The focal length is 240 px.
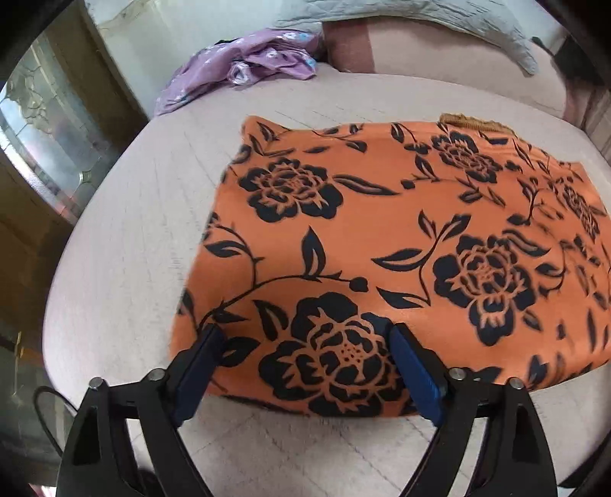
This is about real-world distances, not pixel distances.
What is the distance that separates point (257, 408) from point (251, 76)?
0.514 m

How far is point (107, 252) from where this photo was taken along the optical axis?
0.718 ft

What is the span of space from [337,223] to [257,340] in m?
0.086

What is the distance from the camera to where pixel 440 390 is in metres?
0.061

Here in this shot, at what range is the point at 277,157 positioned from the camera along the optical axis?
0.189 meters

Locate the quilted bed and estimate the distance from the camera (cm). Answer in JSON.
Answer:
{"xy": [126, 237], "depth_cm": 22.1}

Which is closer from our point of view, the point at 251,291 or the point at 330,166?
the point at 251,291

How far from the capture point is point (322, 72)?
38.1 cm

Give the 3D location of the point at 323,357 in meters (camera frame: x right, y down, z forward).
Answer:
(0.009, 0.048, 0.111)

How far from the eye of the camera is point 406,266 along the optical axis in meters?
0.129

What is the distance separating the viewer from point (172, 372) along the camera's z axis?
0.071m

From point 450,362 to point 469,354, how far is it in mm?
13

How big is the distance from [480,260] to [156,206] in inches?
12.62

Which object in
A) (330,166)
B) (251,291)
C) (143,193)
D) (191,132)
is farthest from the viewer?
(191,132)

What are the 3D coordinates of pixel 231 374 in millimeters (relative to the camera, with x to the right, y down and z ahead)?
(-39, 59, 110)

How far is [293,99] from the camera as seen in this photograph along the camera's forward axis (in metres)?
0.310

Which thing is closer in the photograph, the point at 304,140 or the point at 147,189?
the point at 304,140

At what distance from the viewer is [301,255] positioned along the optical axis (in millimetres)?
140
